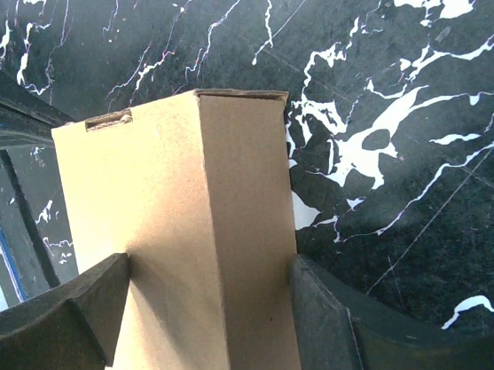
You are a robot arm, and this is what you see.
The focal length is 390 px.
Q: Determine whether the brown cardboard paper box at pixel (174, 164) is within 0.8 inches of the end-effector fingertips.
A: no
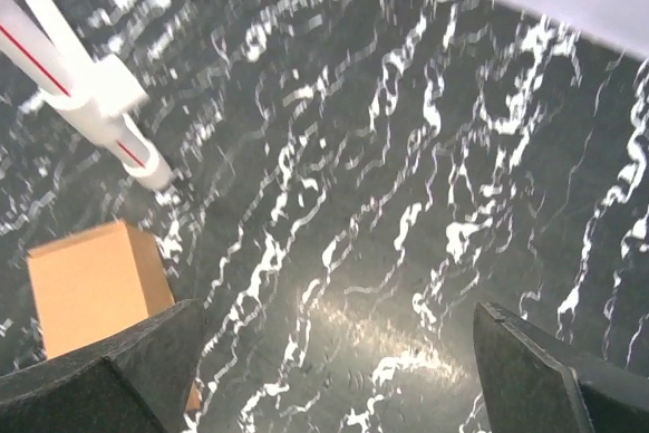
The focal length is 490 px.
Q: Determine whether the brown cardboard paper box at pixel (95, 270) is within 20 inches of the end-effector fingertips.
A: yes
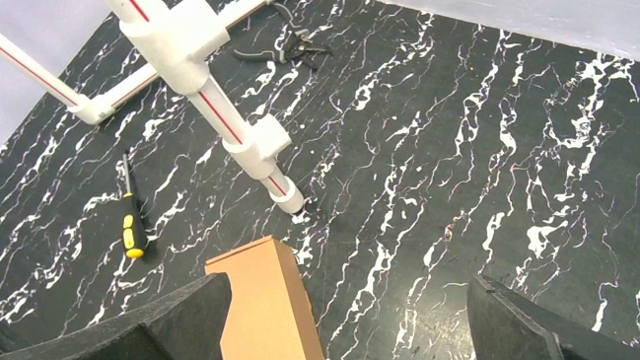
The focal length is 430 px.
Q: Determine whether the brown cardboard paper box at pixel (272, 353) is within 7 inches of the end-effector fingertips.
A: no
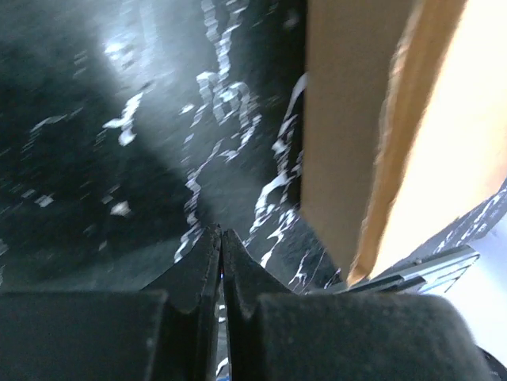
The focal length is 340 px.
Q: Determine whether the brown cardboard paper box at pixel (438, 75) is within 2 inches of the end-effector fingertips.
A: no
